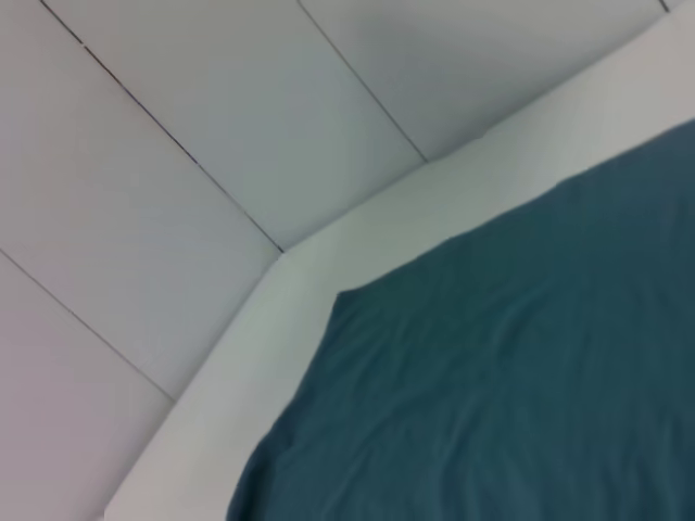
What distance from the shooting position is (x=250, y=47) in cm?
102.7

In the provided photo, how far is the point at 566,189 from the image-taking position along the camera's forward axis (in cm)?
63.4

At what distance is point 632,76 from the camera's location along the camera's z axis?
29.23 inches

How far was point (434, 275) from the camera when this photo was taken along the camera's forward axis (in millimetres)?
706

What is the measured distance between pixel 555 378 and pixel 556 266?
133mm

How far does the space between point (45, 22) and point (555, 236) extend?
0.928 m

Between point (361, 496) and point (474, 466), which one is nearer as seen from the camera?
point (474, 466)

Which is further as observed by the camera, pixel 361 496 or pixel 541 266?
pixel 541 266

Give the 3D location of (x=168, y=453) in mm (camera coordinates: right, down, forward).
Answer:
(-247, 254, 886)

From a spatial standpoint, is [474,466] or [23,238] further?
[23,238]

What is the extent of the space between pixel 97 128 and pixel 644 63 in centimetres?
84.4

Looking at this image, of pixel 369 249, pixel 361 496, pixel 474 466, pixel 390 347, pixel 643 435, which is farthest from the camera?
pixel 369 249

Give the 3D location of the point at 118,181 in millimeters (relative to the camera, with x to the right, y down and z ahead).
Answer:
(-397, -138, 1117)

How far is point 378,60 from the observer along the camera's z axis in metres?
0.964

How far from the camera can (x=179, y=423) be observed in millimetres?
949

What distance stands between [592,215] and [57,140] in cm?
85.4

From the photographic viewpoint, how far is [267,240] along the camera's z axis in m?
1.291

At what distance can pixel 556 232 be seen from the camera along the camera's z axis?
590 mm

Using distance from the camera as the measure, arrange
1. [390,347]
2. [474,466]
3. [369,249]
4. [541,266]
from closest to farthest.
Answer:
[474,466] < [541,266] < [390,347] < [369,249]

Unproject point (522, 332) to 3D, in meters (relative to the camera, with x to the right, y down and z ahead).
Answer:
(0.130, 0.054, 0.509)

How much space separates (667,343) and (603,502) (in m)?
0.108

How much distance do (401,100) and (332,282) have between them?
297mm

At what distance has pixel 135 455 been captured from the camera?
98.7 centimetres
